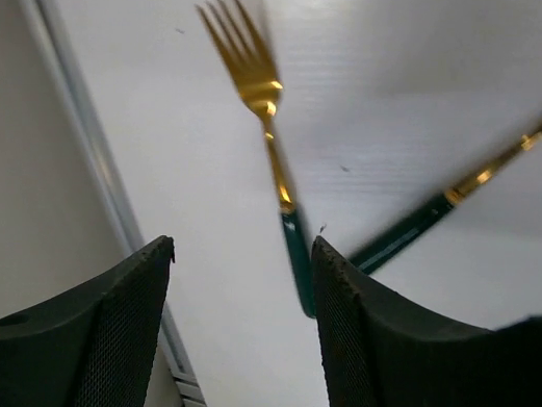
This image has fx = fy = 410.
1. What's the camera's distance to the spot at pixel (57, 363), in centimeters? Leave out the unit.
6.6
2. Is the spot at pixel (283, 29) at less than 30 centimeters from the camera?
Yes.
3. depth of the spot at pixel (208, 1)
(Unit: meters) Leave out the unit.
0.185
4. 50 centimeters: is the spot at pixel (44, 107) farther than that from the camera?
No.
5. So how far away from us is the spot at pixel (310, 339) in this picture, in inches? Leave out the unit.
11.3
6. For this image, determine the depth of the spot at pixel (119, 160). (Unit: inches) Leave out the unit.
10.2
